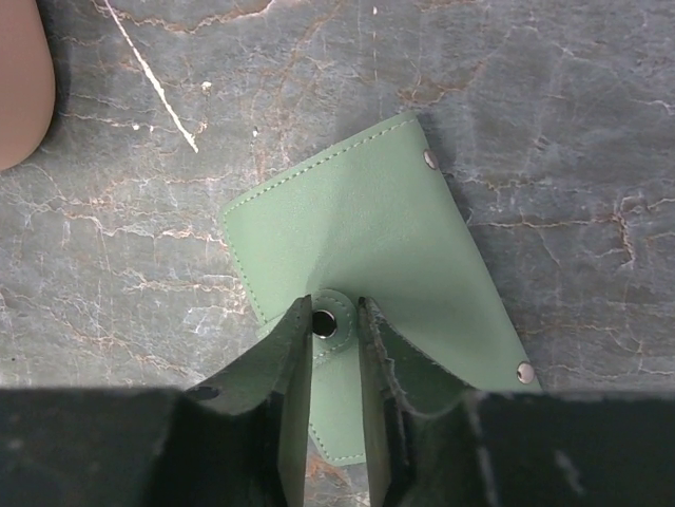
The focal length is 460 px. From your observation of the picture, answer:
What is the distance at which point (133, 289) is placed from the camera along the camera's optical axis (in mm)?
191

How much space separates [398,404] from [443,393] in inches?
0.46

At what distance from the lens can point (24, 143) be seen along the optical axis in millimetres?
173

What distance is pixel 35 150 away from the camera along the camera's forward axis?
0.191 m

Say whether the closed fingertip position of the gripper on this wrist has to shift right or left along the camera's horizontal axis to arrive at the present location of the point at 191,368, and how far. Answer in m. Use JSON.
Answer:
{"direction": "left", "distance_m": 0.061}

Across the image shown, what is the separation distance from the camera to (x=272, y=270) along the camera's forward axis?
0.515 ft

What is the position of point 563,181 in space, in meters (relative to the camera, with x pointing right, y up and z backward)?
(0.068, 0.022, -0.136)

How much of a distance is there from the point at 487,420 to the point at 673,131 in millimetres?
132

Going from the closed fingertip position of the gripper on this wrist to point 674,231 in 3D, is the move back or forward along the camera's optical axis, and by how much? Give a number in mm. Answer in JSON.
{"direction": "back", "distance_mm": 20}

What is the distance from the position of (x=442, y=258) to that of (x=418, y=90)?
5.3 centimetres

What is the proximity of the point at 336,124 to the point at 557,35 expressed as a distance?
7.0 centimetres

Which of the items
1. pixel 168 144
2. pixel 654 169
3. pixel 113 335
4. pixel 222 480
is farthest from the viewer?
pixel 113 335

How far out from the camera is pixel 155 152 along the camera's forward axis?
0.573ft

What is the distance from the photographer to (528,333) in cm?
14.8

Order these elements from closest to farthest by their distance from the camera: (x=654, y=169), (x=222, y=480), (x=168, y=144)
(x=222, y=480) → (x=654, y=169) → (x=168, y=144)

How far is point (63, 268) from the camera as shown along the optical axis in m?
0.200

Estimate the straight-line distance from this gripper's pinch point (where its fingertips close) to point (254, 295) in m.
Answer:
0.032

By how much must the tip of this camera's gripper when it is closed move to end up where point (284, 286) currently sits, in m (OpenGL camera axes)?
(-0.018, 0.006, -0.007)

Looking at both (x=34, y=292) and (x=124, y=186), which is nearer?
(x=124, y=186)

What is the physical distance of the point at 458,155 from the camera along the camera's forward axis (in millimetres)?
143

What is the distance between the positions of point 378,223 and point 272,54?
6.8 centimetres

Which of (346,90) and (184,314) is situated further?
(184,314)

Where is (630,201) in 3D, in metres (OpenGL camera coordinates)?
(0.086, 0.015, -0.132)

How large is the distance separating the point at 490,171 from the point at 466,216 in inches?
0.61

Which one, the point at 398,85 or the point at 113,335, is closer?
the point at 398,85

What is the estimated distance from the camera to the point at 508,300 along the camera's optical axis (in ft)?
0.484

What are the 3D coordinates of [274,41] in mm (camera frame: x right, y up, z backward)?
(-21, 71, -152)
